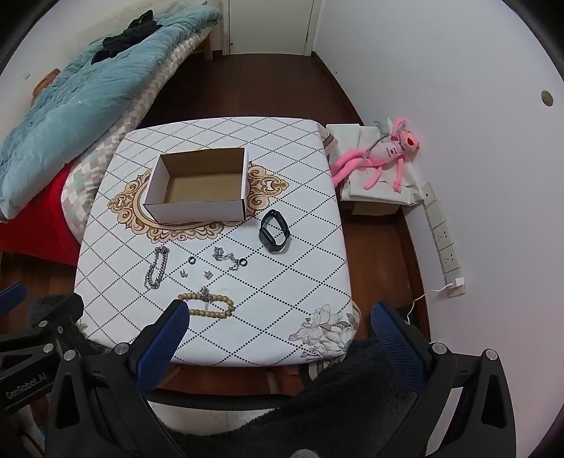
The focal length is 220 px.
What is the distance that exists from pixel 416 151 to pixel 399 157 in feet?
0.27

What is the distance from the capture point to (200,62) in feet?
4.94

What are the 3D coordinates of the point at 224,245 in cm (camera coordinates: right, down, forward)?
(-9.7, 1.0, 36.7)

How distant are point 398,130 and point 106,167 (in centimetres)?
104.5

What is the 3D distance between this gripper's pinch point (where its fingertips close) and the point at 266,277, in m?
0.23

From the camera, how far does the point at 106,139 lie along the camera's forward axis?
17.36 inches

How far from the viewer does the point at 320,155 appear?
469mm

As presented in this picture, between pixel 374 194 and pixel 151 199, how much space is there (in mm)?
717

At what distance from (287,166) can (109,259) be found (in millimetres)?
421

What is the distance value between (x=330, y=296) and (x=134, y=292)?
345 millimetres

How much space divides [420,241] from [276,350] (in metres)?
0.75

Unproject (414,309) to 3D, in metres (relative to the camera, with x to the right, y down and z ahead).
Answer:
(0.579, 0.299, 0.774)

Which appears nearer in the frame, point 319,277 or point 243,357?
point 243,357

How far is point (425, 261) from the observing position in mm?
729

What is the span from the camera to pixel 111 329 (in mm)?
281

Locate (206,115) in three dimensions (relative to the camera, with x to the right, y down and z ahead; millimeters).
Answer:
(-455, -770, 1135)

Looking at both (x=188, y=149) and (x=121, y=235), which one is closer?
(x=121, y=235)

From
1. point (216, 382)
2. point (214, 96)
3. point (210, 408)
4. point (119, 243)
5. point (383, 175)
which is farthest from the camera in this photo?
point (214, 96)

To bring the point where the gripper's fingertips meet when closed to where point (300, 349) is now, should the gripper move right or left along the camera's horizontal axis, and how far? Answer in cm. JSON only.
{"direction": "right", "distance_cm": 3.0}

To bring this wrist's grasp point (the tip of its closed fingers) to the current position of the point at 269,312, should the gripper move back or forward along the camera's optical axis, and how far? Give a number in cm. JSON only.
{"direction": "forward", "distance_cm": 20.1}

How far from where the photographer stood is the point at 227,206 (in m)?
0.34

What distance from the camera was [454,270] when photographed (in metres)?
0.56

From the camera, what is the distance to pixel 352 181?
2.469 feet

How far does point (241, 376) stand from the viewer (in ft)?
2.09

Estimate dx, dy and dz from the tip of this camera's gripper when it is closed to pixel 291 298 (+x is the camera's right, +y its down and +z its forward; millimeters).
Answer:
(17, 58, 214)

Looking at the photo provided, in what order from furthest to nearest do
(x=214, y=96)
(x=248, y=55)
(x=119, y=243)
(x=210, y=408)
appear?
(x=248, y=55) → (x=214, y=96) → (x=119, y=243) → (x=210, y=408)

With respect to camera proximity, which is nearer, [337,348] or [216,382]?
[337,348]
